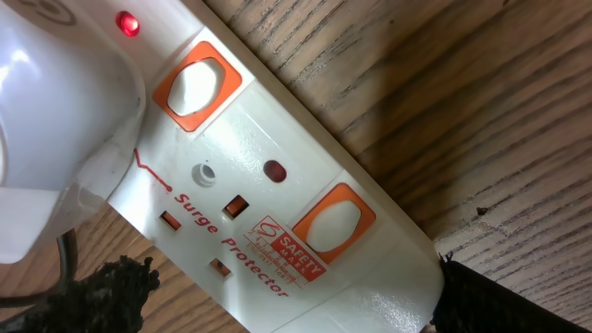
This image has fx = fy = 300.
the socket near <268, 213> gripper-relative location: 0.7 cm left; 2.1 cm up; 0.3 cm forward
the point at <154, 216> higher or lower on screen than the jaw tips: higher
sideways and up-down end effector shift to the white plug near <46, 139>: 4.7 cm left; 5.2 cm up
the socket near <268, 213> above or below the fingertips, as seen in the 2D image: above
